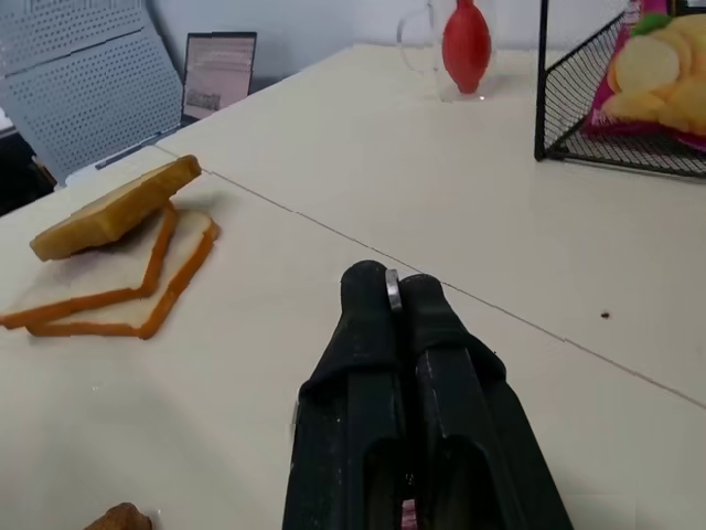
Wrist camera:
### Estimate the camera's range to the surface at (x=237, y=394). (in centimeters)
~23 centimeters

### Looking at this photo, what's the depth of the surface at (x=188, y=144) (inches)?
~22 inches

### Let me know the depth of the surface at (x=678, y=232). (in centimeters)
~24 centimeters

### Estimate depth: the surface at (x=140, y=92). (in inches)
~50 inches

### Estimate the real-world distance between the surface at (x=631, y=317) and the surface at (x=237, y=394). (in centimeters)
~20 centimeters

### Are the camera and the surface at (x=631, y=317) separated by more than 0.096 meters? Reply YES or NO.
YES

